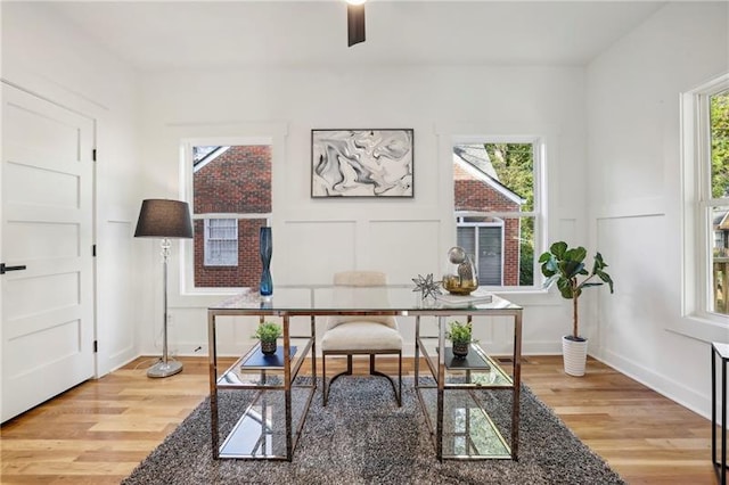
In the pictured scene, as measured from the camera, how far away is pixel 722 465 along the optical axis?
60.2 inches

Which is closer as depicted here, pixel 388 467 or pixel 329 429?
pixel 388 467

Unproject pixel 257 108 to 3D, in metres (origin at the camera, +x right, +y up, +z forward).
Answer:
(-1.03, 1.30, 3.20)

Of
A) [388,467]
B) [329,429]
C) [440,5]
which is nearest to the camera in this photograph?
[388,467]

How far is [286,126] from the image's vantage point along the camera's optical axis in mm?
3174

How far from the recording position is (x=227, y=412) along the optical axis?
2.17 meters

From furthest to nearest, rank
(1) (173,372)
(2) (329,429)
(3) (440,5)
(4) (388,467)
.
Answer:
(1) (173,372), (3) (440,5), (2) (329,429), (4) (388,467)

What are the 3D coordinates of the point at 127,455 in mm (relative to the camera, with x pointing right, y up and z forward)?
(-1269, -1141, 1766)

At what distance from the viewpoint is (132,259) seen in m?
3.18

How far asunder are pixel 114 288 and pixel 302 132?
2.21m

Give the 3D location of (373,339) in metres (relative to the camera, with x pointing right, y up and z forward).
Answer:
(0.06, -0.63, 2.15)

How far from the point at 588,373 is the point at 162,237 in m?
3.71

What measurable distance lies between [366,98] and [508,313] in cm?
242

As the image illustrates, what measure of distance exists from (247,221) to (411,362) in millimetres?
2105

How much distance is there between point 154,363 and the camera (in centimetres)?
303

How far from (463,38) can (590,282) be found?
237 cm

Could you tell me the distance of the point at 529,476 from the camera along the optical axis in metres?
1.58

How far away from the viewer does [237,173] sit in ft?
10.9

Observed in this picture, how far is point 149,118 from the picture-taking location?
323 cm

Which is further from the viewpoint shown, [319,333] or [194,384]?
[319,333]

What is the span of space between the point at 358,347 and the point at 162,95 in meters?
3.07

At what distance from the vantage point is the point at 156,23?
253cm

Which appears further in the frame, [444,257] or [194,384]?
[444,257]
